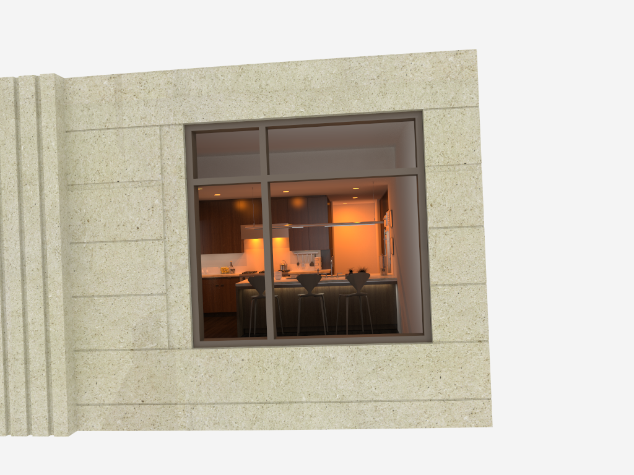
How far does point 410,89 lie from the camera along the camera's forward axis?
16.9 ft

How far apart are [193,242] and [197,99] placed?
1397 millimetres

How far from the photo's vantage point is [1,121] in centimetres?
539

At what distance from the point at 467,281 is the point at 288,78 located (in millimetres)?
2555

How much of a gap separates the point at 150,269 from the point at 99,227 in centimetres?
67

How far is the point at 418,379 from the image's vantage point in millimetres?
5142

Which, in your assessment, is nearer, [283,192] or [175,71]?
[175,71]

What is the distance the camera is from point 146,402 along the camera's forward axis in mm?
5377

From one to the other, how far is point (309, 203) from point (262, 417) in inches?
290

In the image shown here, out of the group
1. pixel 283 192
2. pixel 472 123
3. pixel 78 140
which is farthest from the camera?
pixel 283 192

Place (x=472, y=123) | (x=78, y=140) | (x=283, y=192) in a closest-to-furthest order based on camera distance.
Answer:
1. (x=472, y=123)
2. (x=78, y=140)
3. (x=283, y=192)

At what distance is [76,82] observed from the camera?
5455 mm

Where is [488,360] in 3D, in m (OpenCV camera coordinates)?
(1.59, 1.15, 5.10)

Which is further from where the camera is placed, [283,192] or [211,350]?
[283,192]

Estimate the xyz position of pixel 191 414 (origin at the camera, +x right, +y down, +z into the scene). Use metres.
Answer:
(-1.22, 1.72, 5.33)

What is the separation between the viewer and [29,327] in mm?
5352

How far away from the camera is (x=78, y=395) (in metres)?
5.46

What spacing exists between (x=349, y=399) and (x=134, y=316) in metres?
2.24

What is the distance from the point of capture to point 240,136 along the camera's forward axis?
23.6ft

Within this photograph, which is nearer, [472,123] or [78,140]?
[472,123]

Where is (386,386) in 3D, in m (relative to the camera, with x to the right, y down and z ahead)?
(0.65, 1.40, 5.16)

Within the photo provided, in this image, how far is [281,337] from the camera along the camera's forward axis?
543 cm

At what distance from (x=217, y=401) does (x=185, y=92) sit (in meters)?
3.01
